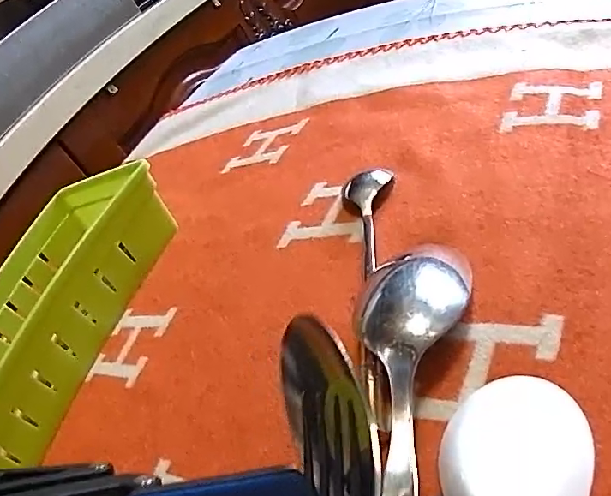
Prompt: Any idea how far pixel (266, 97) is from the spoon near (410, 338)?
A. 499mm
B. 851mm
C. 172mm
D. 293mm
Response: D

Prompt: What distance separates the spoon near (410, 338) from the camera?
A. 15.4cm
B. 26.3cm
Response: A

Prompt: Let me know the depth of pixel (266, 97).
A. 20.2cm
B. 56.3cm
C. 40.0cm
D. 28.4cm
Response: C

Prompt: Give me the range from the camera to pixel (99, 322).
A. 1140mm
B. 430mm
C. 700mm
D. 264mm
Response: D

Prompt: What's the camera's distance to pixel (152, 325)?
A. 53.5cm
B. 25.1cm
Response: B

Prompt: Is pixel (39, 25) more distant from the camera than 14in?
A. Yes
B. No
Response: A

